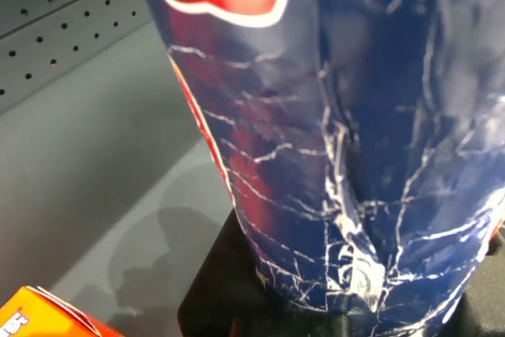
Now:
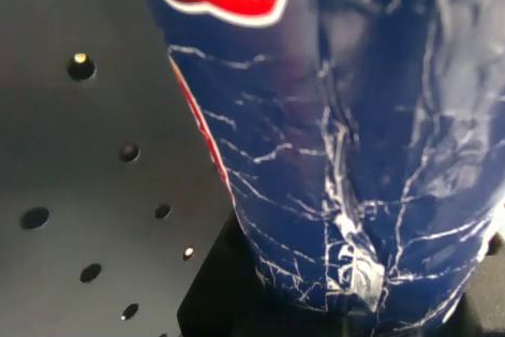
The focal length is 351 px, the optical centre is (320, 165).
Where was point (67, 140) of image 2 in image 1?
out of view
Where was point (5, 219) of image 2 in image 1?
out of view
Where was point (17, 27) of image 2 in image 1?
out of view
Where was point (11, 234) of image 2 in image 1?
out of view
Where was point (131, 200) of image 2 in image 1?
out of view
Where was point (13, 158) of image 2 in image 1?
out of view
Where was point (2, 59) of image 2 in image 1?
out of view
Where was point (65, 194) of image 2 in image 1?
out of view
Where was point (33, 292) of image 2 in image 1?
out of view
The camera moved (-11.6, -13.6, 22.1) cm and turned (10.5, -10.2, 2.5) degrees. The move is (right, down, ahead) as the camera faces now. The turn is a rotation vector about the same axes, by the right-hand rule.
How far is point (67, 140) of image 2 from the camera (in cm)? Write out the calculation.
Match in image 1: out of view, so can't triangulate
Depth ≈ 7.6 cm
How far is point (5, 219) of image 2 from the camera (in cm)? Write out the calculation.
Match in image 1: out of view, so can't triangulate
Depth ≈ 7.1 cm
